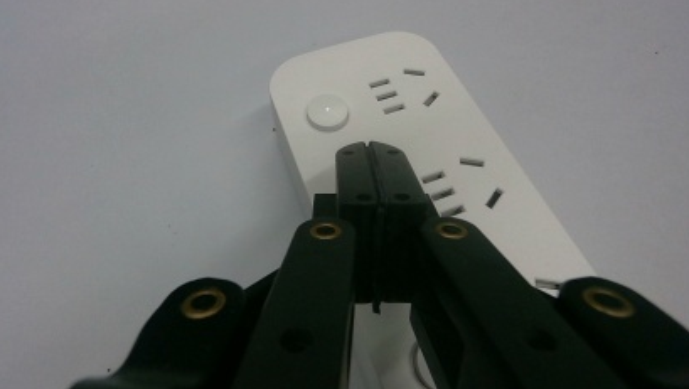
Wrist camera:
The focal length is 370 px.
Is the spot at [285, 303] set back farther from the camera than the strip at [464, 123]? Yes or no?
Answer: No
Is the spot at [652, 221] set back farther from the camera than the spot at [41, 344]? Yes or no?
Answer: Yes
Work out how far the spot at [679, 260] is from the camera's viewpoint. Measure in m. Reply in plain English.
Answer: It's roughly 0.137 m from the lens.
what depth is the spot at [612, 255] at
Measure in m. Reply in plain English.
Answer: Somewhere near 0.137 m.
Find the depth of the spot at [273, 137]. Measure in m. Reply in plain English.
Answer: The depth is 0.162 m.
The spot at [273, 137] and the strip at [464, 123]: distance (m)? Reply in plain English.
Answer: 0.081 m
